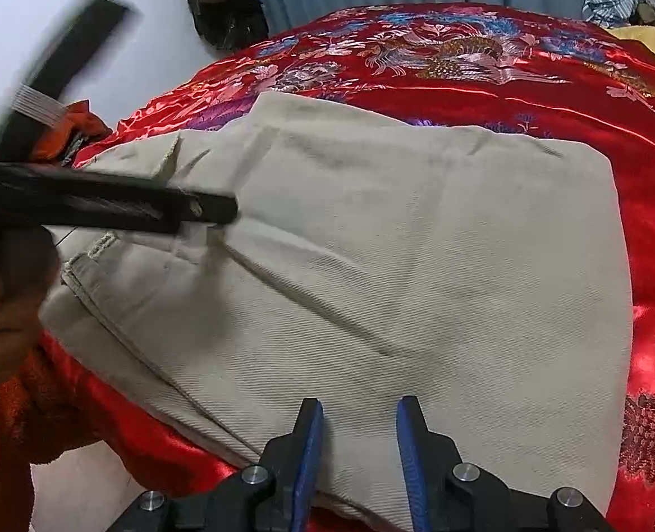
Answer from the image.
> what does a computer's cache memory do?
It keeps frequently used data close to the processor so it can be accessed faster.
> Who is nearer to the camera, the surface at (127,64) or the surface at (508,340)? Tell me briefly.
It's the surface at (508,340).
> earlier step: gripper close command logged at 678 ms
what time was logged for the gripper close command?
678 ms
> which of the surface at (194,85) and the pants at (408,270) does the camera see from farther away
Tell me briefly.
The surface at (194,85) sits farther back.
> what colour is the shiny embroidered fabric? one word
Red
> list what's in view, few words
folded beige garment, embroidered red fabric, gripper jaws, dark device, part of a hand
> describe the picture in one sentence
A folded beige garment lies on shiny embroidered red fabric, with black gripper jaws at the bottom edge and another dark tool-like device reaching in from the left.
